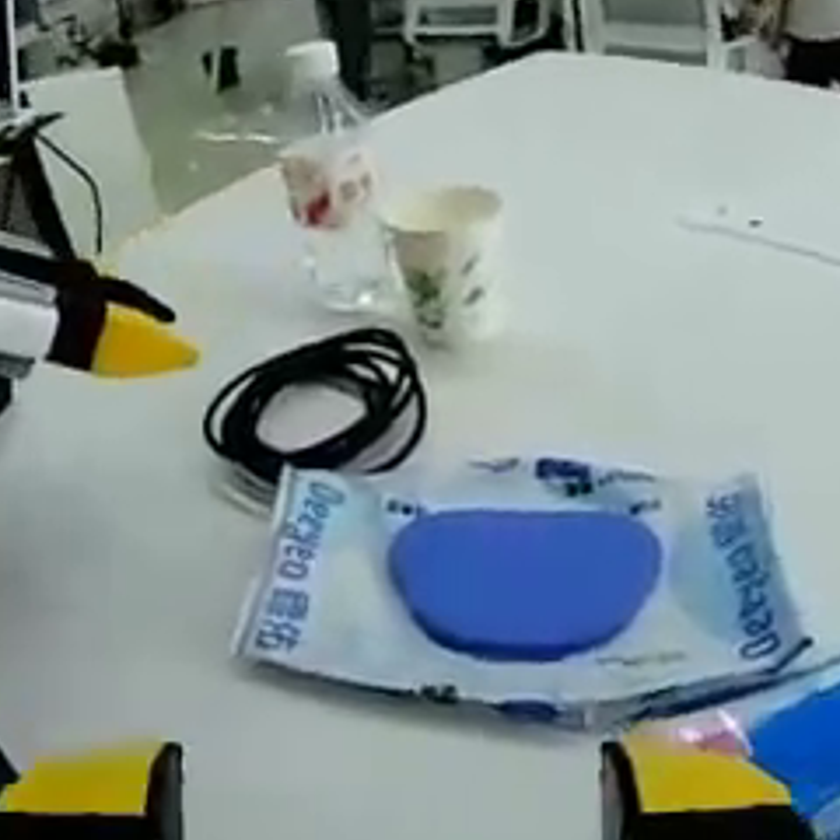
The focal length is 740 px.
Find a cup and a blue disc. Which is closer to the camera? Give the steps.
Cup: pixel (453, 288), depth ≈ 40.4 cm
Blue disc: pixel (498, 586), depth ≈ 27.9 cm
Depths: 27.9 < 40.4
Answer: blue disc
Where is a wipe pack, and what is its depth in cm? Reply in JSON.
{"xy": [715, 631], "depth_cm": 24.5}
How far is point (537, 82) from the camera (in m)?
0.930
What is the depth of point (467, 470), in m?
0.341
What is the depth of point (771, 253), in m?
0.473
